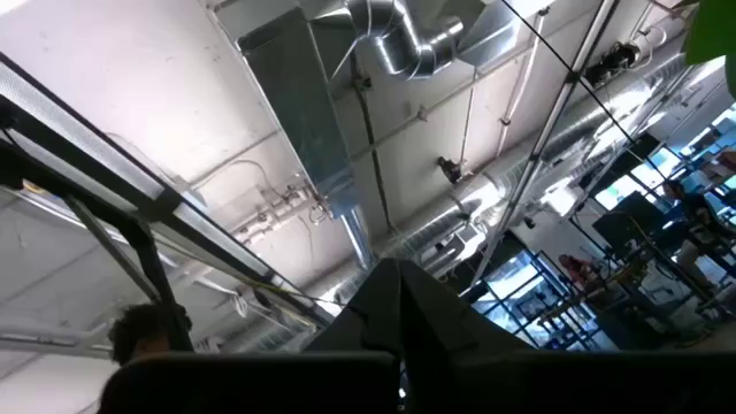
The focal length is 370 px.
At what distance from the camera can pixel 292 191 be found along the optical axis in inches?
133.60

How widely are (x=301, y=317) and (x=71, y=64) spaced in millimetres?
2815

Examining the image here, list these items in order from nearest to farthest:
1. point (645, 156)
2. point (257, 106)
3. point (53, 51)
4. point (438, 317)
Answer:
point (438, 317)
point (53, 51)
point (257, 106)
point (645, 156)

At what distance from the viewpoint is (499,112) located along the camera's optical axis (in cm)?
411.3

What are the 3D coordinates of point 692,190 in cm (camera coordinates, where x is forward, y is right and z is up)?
(491.7, 434.6, 25.4)

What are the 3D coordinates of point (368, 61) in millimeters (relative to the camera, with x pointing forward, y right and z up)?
(2692, 24, 1065)

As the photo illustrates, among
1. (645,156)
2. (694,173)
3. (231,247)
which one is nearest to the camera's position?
(231,247)

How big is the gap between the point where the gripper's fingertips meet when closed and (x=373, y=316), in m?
0.04

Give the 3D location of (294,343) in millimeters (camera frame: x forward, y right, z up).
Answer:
(4877, -918, -1747)

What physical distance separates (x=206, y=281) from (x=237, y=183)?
3.948 ft

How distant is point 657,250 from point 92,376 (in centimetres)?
617.9

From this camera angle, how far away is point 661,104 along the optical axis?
5229 mm

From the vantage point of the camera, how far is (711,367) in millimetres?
36

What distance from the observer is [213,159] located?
2.68 metres

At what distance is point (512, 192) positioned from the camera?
5200mm

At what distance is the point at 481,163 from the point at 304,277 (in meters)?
2.69

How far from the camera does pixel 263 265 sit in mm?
2581

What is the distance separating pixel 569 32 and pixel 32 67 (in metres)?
4.16

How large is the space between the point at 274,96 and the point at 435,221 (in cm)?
330.9

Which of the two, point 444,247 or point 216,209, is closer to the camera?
point 216,209

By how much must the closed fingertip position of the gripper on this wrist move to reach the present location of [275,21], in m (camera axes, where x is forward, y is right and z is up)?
(1.640, -0.433, 0.902)

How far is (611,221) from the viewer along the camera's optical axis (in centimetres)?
468.9

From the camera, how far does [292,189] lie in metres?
3.38

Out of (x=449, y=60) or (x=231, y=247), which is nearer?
(x=231, y=247)

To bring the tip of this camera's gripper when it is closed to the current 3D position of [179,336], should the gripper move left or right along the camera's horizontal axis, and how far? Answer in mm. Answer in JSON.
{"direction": "left", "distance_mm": 430}

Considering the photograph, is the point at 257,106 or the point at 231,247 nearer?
the point at 231,247

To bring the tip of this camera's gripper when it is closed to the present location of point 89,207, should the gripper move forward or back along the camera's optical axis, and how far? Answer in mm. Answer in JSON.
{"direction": "forward", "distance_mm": 717}
